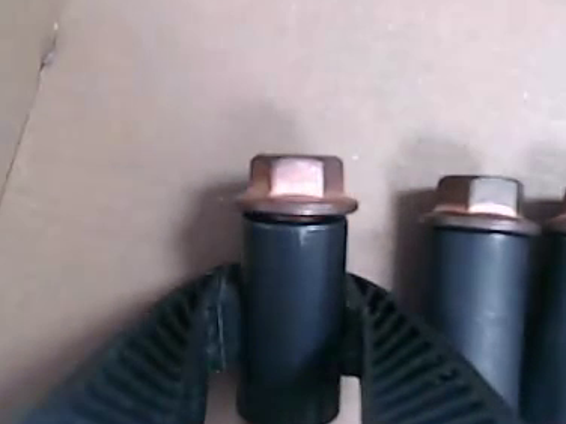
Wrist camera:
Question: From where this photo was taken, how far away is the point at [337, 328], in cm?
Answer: Maybe 12.0cm.

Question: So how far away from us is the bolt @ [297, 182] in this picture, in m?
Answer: 0.113m.

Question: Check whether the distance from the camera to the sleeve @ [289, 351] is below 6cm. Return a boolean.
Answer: False

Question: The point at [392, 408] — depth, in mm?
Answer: Close to 93mm.

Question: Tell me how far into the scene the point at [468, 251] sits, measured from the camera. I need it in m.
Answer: 0.121m or so.

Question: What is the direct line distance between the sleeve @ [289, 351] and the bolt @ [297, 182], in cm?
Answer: Roughly 2.9cm.

